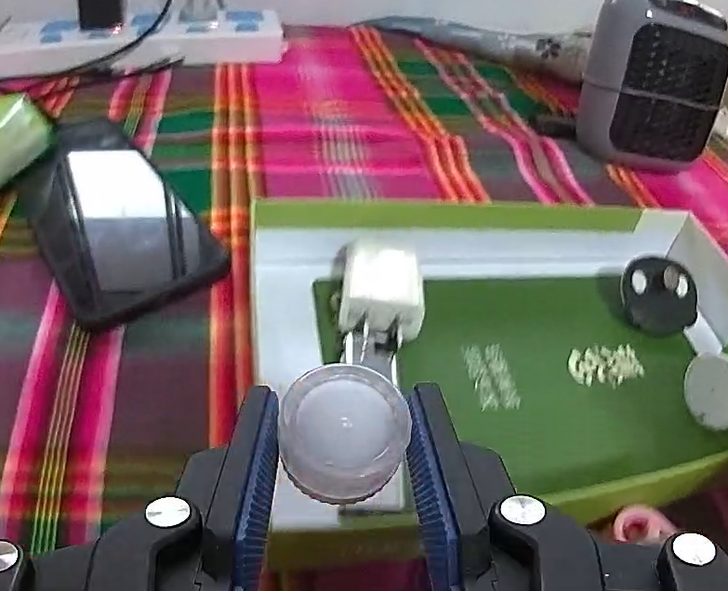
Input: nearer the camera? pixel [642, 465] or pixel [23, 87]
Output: Pixel [642, 465]
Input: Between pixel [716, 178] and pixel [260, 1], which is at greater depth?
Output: Pixel [260, 1]
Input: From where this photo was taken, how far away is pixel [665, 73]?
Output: 33.2 centimetres
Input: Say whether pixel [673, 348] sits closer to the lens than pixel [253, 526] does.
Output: Nope
